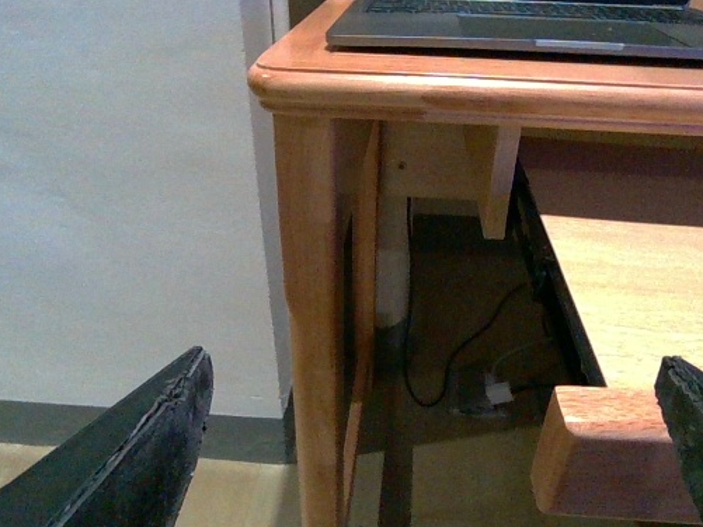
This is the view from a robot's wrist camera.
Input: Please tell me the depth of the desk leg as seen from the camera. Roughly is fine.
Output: 33 cm
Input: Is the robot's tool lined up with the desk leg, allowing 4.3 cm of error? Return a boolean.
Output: false
